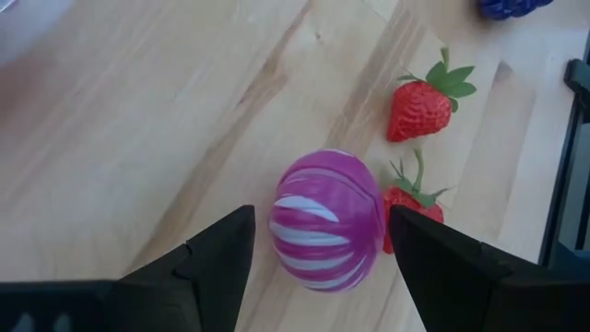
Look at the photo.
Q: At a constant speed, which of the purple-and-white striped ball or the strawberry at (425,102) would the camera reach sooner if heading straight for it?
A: The purple-and-white striped ball.
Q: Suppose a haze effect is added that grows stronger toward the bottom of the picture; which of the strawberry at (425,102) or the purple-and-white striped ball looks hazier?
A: The purple-and-white striped ball.
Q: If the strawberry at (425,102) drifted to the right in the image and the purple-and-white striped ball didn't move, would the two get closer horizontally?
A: No.
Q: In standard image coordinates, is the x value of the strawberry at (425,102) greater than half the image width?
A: Yes.
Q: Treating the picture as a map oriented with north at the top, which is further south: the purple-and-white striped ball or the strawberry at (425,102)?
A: The purple-and-white striped ball.
